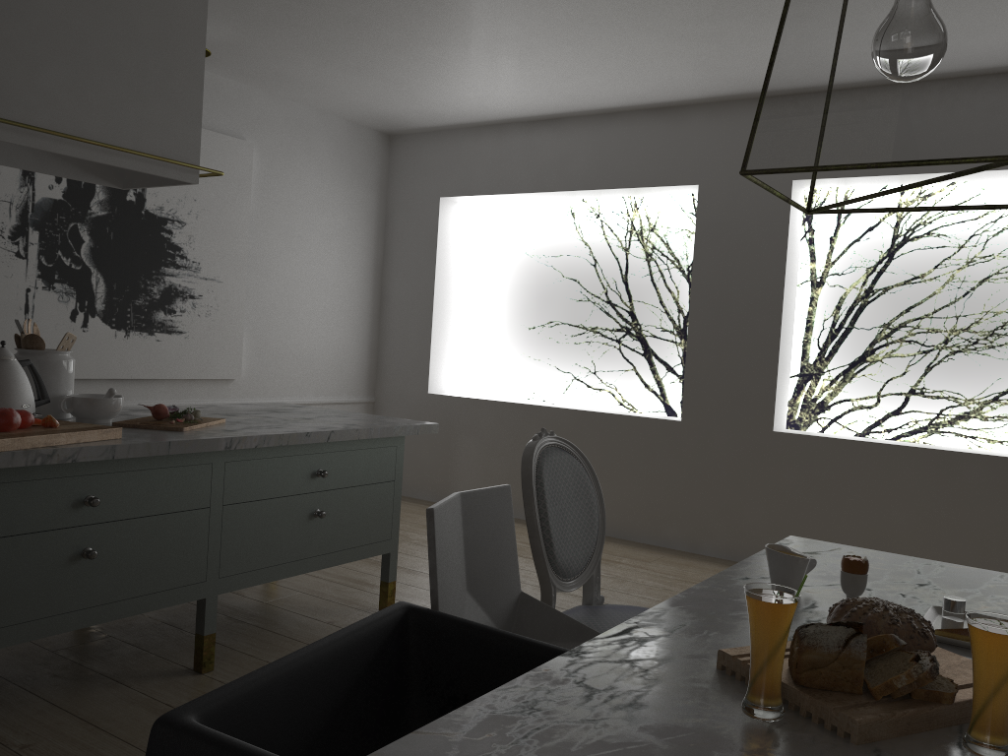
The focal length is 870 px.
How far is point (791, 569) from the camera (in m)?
1.746
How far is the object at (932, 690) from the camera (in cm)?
117.5
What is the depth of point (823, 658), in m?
1.150
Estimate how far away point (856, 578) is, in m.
1.625
